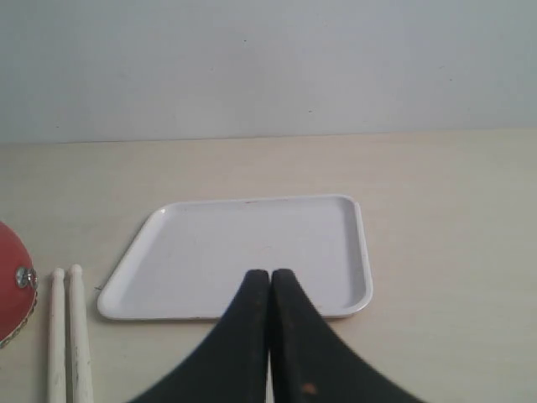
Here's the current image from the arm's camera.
gripper advance to level with the drumsticks: 20.7 cm
jaw tips to the tray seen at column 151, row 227 forward along the approach axis: 36.0 cm
lateral correction for the tray: left
left/right shift for the drumsticks: left: 16.8 cm
wrist frame vert delta from the tool axis to the drumsticks: down: 18.8 cm
